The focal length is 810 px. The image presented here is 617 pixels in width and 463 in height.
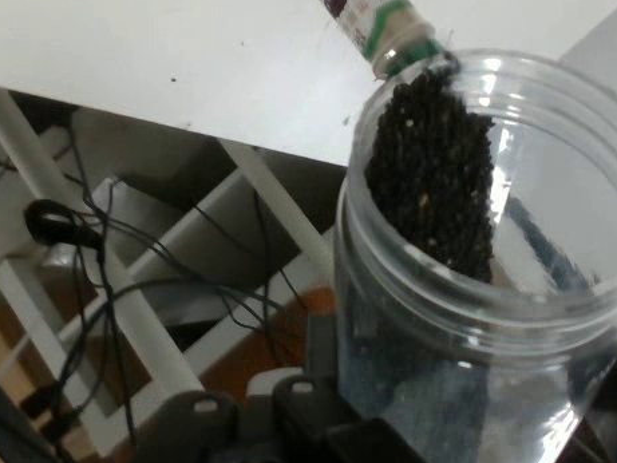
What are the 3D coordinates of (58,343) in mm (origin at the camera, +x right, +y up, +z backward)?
(-478, -215, -1567)

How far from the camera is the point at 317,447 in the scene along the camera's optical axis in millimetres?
122

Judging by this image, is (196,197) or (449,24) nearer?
(449,24)

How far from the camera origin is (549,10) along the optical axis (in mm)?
710

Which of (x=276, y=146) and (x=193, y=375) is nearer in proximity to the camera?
(x=276, y=146)

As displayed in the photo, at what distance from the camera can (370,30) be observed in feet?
1.355

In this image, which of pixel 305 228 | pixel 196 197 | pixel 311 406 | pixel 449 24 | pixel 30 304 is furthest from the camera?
pixel 196 197

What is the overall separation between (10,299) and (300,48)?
4.143 feet

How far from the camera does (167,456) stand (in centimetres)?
12.1

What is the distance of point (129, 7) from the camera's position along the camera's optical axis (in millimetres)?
385

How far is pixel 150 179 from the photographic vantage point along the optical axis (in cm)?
165.3

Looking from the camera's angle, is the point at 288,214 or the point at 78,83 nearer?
the point at 78,83

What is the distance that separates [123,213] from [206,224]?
0.252 m

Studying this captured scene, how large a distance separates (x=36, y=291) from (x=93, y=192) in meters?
0.239

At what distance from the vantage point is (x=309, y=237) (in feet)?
4.179

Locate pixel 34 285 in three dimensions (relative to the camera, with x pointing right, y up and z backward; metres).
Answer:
(-0.543, -0.108, -1.628)

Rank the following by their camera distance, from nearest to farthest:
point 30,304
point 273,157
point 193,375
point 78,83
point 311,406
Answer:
point 311,406, point 78,83, point 193,375, point 273,157, point 30,304

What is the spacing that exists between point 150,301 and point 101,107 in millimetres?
1132

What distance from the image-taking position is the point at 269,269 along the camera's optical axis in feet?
4.550

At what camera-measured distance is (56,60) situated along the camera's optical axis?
15.16 inches

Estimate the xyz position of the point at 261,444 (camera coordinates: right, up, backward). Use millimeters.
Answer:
(-8, -36, -135)

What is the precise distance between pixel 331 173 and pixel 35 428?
923 millimetres

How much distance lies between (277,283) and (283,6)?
3.010ft
